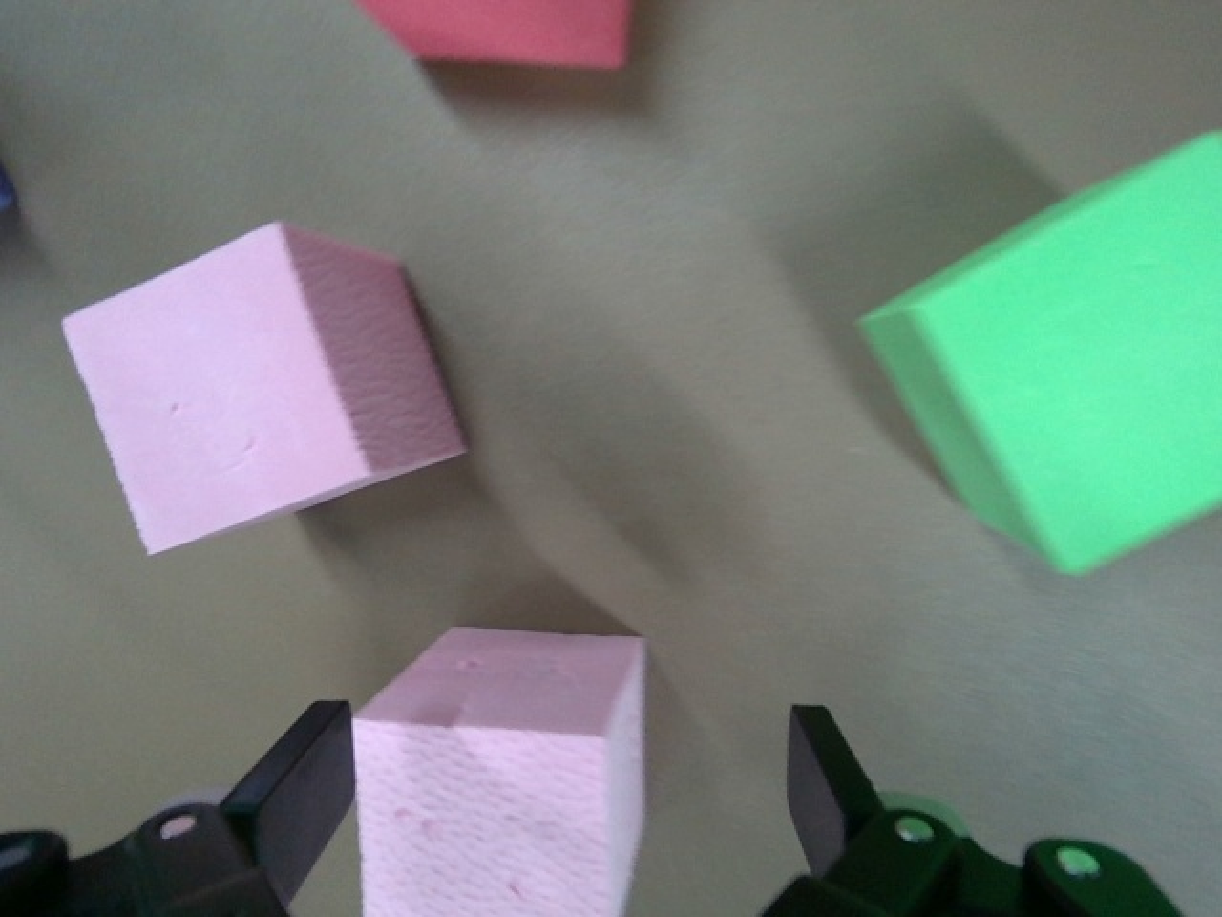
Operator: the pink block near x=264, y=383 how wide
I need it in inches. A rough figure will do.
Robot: It's about 3 in across.
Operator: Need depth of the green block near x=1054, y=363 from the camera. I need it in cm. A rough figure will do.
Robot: The camera is 14 cm from the green block near x=1054, y=363.
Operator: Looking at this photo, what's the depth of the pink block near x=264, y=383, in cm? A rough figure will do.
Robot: Roughly 17 cm.
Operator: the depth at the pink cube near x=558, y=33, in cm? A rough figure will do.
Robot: Close to 18 cm.
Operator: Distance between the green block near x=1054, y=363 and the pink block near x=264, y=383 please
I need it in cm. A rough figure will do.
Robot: They're about 16 cm apart.
